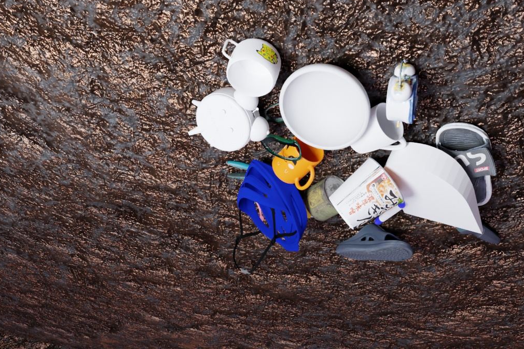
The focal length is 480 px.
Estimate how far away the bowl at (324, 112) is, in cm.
91.3
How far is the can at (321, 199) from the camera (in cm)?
113.4
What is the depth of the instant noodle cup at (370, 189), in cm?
102.5
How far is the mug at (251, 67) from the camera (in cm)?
88.1
